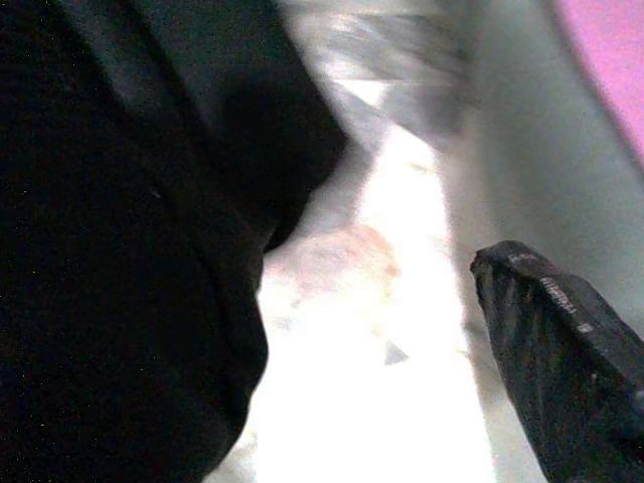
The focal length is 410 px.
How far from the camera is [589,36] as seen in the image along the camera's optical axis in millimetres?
456

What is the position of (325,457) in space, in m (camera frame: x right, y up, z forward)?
(0.002, -0.363, 0.671)

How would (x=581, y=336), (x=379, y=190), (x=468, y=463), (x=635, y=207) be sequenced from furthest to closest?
1. (x=379, y=190)
2. (x=468, y=463)
3. (x=635, y=207)
4. (x=581, y=336)

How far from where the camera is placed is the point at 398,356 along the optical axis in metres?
0.737

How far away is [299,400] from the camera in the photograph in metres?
0.716

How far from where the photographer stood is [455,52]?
30.45 inches

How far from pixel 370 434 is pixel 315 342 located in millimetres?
183

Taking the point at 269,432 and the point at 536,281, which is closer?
the point at 536,281

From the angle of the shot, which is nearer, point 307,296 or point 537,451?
point 537,451

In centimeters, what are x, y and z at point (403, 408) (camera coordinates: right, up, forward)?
(13.6, -29.1, 69.6)

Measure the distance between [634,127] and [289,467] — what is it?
0.667 metres

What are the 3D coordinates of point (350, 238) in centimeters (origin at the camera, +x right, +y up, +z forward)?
(5.6, 0.0, 85.2)

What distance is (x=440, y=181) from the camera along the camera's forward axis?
0.881 metres

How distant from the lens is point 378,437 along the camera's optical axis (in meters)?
0.679

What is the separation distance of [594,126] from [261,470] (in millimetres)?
681

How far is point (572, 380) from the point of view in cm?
6.4

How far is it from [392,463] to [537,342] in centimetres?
68.6

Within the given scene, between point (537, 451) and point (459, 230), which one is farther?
point (459, 230)

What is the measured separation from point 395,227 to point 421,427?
0.381 meters

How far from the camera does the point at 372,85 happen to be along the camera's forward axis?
1.040 meters

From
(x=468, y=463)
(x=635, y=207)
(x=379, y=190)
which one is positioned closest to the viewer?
(x=635, y=207)

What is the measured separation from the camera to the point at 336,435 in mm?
686
